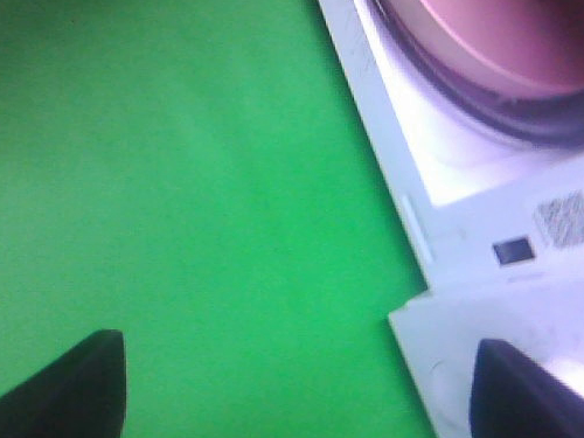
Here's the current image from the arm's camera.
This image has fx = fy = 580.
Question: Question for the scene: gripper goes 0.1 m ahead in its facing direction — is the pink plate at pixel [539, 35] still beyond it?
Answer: Yes

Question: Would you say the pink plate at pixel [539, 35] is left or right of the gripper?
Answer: Right

